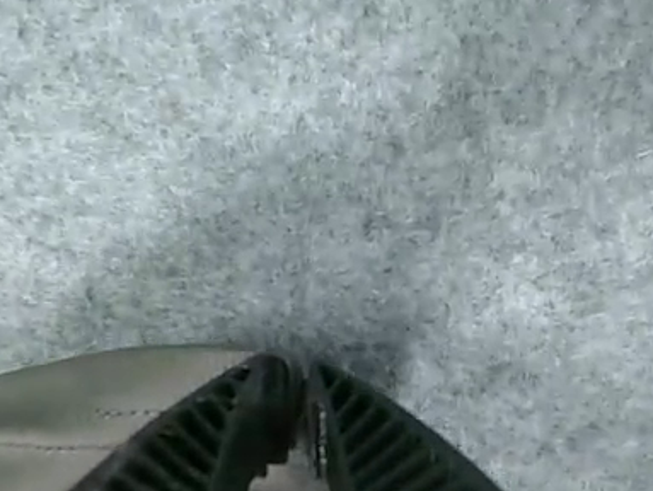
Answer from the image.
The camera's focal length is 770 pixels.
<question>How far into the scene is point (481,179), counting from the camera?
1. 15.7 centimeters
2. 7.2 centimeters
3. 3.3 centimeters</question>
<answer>1</answer>
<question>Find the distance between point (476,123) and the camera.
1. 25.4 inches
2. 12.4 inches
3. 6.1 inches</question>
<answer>3</answer>
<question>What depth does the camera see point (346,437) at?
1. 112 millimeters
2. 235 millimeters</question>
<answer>1</answer>
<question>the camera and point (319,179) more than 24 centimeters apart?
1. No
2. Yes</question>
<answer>1</answer>
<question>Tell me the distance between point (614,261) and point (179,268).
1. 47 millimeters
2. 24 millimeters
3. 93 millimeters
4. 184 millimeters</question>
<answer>3</answer>
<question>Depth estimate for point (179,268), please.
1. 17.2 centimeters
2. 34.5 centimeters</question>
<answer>1</answer>
